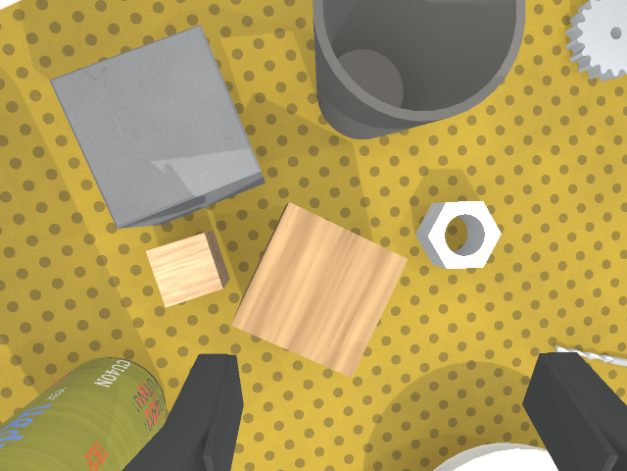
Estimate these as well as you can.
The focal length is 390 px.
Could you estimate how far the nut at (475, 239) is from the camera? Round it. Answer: Approximately 20 cm.
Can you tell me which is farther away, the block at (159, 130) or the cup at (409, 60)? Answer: The cup.
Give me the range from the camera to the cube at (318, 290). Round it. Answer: Approximately 15 cm.
